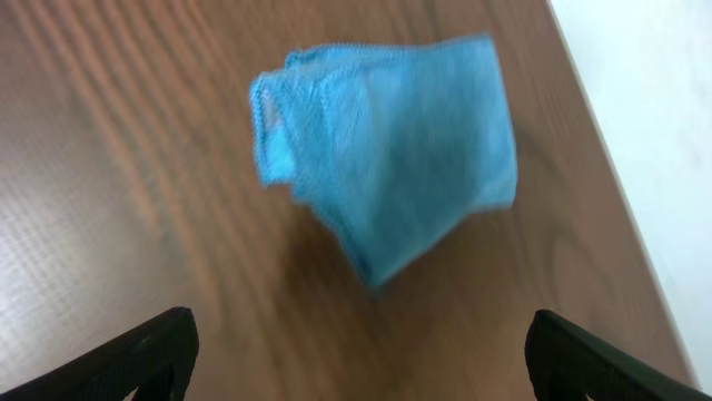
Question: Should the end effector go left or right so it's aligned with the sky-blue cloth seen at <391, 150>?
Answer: right

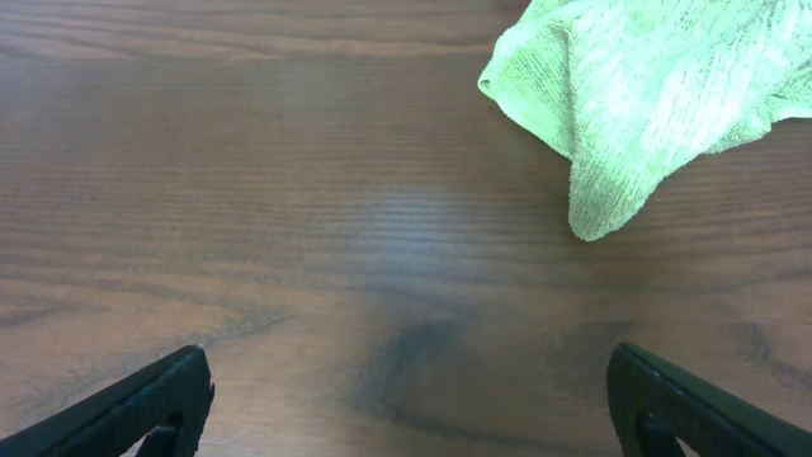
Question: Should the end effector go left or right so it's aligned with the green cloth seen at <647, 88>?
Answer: right

